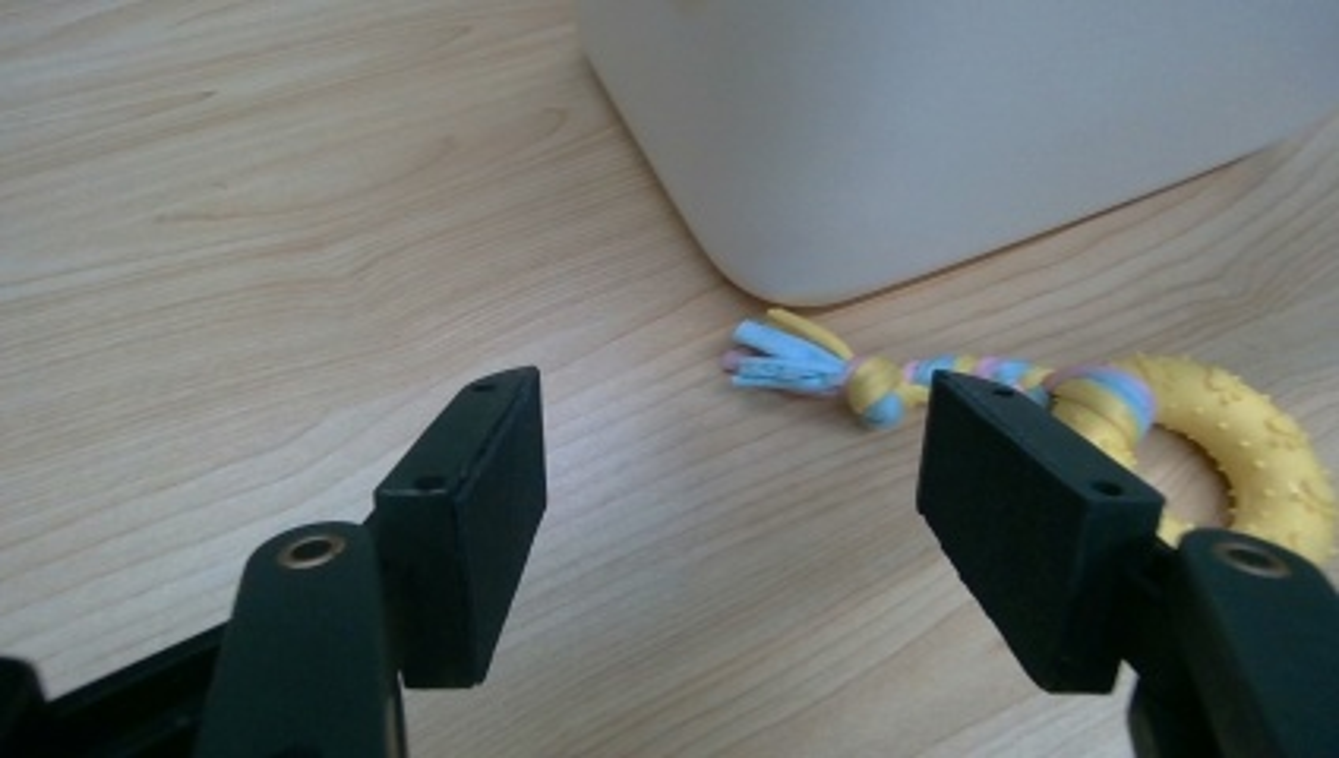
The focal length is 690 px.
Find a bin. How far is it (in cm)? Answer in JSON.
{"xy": [948, 127], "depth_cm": 15.7}
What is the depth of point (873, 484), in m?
0.19
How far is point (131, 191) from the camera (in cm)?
22.8
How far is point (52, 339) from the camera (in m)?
0.20
